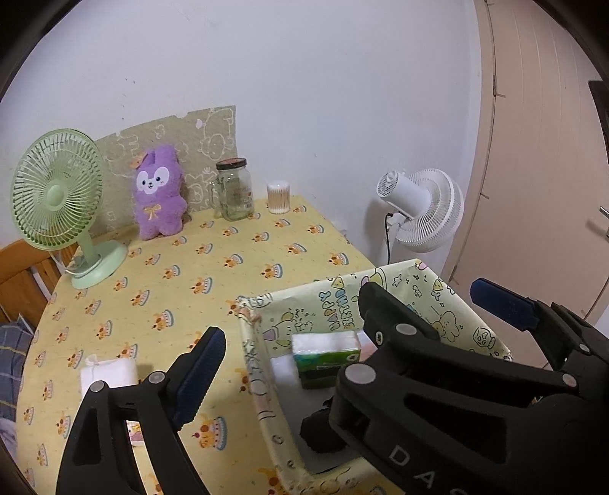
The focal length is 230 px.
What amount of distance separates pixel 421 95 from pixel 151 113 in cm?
86.4

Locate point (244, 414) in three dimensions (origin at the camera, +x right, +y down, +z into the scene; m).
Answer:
(-0.062, 0.146, 0.193)

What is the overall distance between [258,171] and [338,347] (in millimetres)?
558

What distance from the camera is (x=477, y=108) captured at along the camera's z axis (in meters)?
0.678

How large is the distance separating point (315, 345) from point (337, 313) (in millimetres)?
58

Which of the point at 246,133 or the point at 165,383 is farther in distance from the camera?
the point at 246,133

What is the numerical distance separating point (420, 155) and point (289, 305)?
855 mm

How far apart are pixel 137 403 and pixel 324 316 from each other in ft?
0.596

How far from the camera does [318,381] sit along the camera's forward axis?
19.9 centimetres

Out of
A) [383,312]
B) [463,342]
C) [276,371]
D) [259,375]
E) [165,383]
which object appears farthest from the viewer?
[276,371]

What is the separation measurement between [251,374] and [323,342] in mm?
64

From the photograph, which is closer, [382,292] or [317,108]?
[382,292]

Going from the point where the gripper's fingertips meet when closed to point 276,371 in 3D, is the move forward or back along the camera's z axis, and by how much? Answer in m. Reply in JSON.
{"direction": "forward", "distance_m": 0.093}

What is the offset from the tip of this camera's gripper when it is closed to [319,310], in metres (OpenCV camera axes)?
(0.012, 0.006, 0.082)

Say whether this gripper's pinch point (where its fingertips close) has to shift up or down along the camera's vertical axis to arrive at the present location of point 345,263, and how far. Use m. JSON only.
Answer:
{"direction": "up", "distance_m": 0.039}

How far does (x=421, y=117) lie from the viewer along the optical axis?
664 millimetres

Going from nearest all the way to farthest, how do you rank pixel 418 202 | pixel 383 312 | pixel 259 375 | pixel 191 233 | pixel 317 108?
pixel 383 312 < pixel 259 375 < pixel 191 233 < pixel 317 108 < pixel 418 202

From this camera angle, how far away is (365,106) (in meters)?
0.584

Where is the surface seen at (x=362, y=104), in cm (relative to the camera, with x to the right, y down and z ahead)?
(17.1, -49.5, 57.8)

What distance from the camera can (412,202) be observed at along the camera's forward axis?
61.7 cm

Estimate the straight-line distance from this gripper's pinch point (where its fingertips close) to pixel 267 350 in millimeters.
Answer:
109

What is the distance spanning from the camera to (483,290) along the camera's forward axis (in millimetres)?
125

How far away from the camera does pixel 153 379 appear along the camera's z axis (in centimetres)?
6.7

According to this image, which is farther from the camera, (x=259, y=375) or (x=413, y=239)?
(x=413, y=239)

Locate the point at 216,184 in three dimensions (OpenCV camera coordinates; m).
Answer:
(-0.208, -0.187, 0.484)

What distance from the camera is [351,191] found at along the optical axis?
745 millimetres

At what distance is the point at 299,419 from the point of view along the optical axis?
0.604 feet
